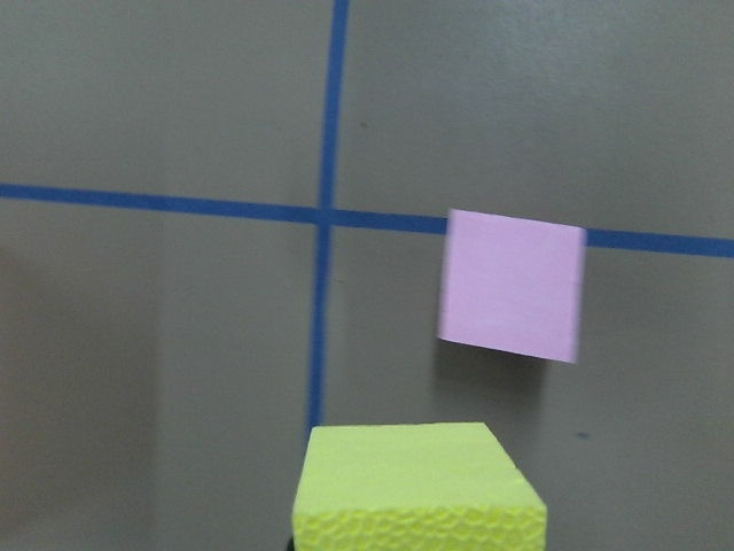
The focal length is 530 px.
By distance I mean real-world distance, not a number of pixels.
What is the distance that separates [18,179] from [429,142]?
284 mm

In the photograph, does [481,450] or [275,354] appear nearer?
[481,450]

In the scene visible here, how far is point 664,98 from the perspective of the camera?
0.293 metres

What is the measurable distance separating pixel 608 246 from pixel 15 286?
0.386m

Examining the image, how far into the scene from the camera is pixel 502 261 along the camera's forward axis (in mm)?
248

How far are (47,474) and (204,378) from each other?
0.439 ft

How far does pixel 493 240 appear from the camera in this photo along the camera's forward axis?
0.249m

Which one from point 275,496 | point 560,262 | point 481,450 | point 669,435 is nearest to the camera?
point 481,450

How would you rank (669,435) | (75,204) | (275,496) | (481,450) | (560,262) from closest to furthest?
(481,450), (560,262), (669,435), (275,496), (75,204)

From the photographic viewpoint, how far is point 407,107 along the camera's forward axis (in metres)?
0.319

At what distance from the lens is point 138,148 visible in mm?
350

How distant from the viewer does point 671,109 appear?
292 millimetres

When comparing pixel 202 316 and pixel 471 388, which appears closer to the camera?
pixel 471 388

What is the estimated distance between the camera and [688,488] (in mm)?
286

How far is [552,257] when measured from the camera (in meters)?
0.244

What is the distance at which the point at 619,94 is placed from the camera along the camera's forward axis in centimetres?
29.7

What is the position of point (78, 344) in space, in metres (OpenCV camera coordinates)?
(-0.194, 0.048, 0.355)

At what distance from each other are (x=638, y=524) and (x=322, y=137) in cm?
28.6

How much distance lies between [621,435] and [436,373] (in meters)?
0.106

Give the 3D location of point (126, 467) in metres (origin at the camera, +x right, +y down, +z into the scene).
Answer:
(-0.158, 0.127, 0.346)

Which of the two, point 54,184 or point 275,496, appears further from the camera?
point 54,184

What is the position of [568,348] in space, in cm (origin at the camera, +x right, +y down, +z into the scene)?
(9.2, 3.4, 24.1)

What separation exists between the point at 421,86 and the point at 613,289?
0.530ft
